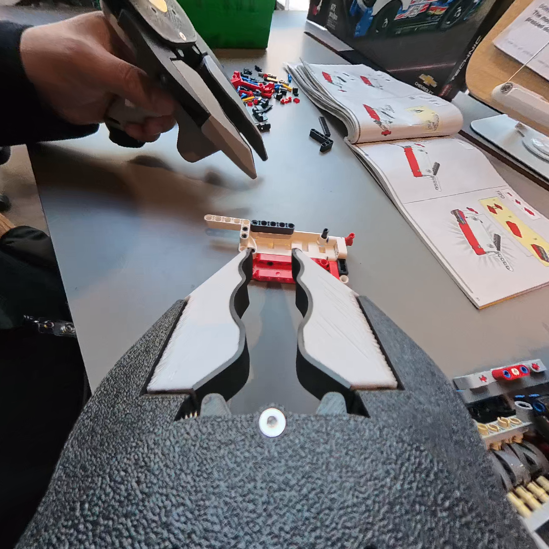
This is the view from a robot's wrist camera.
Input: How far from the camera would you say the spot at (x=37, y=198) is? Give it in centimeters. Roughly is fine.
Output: It's about 104 cm away.
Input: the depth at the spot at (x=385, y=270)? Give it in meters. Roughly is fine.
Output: Estimated at 0.22 m.
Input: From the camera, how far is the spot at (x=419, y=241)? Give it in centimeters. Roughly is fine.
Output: Its depth is about 25 cm.
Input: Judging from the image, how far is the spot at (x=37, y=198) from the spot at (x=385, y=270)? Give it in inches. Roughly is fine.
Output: Looks like 58 in.
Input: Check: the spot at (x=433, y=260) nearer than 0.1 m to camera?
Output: no
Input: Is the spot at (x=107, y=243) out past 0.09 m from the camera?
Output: yes
